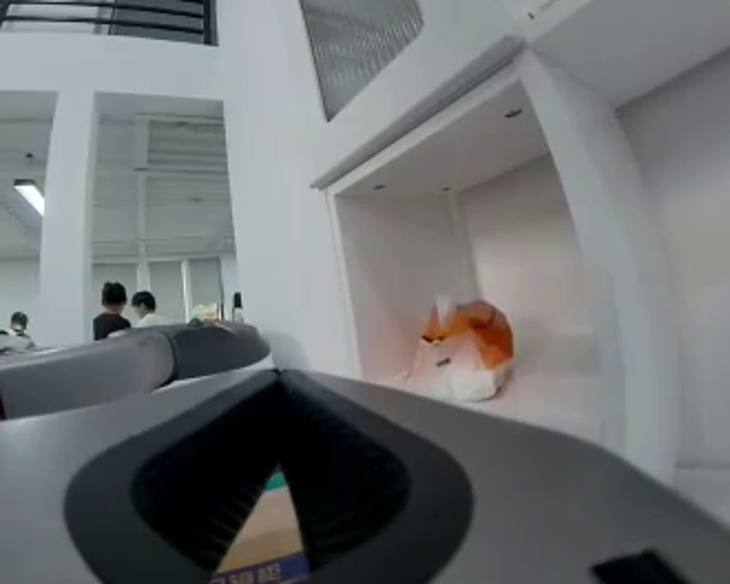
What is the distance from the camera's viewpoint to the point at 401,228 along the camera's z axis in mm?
452

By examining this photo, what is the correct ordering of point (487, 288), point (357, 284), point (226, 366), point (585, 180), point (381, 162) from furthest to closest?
point (226, 366)
point (487, 288)
point (357, 284)
point (381, 162)
point (585, 180)

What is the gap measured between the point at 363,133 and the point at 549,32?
0.608ft

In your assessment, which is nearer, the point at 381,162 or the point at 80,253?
the point at 381,162

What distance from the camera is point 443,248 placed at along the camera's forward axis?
49.7cm

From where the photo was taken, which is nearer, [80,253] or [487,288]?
[487,288]

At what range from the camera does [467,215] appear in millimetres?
521

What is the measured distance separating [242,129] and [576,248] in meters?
1.413

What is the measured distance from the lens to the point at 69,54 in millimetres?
1022

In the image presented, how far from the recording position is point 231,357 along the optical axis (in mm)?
859

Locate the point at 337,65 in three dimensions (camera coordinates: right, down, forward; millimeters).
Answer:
(-22, -254, 322)

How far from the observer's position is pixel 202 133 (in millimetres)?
2047

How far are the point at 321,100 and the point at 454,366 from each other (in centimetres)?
32.1

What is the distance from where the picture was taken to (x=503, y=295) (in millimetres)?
500

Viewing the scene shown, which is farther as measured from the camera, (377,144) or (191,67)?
(191,67)

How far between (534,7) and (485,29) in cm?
10.6

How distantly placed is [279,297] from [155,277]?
457.0cm

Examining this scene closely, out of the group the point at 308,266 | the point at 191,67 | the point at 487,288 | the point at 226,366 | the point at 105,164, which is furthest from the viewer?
the point at 105,164

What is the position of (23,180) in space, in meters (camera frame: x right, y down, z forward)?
(-2.790, -0.749, 1.751)

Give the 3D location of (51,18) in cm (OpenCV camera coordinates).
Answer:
(-197.0, -165.8, 104.8)

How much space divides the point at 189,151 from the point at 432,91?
265.9cm

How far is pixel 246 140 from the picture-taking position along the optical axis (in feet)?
4.172

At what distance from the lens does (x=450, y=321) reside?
327mm
